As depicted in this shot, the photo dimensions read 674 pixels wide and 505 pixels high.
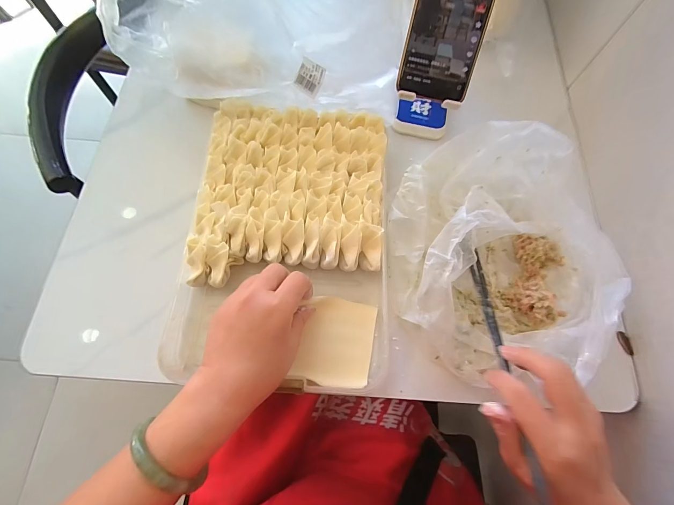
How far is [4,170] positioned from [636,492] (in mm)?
1781

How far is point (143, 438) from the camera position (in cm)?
23.3

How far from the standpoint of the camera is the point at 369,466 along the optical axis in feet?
1.43

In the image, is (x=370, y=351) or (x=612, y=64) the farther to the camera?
(x=612, y=64)

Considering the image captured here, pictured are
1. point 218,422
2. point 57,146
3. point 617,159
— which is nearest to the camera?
point 218,422

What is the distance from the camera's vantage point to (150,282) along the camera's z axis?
334 mm

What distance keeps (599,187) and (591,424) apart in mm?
291

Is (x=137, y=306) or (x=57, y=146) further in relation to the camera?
(x=57, y=146)

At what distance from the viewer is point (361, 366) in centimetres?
31.6

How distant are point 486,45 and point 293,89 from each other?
0.913 ft

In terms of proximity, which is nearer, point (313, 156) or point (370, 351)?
point (370, 351)

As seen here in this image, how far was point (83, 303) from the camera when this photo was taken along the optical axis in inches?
12.61

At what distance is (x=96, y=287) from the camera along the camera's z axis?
32.2 centimetres

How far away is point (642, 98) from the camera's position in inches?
13.52

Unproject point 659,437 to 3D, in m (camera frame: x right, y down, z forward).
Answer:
(0.294, 0.168, 0.301)

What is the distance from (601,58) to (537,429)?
1.436 ft

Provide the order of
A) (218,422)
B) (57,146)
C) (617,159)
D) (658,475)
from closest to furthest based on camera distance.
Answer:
1. (218,422)
2. (658,475)
3. (617,159)
4. (57,146)

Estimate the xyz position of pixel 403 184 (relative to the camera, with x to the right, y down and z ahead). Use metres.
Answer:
(0.070, -0.071, 0.344)

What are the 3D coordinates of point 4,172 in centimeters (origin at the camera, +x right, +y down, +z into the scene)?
(-118.5, -28.5, 117.5)

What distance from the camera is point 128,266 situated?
0.33 meters

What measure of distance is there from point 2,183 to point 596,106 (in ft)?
5.51

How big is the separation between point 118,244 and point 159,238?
3.7 centimetres

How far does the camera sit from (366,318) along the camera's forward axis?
1.095 feet
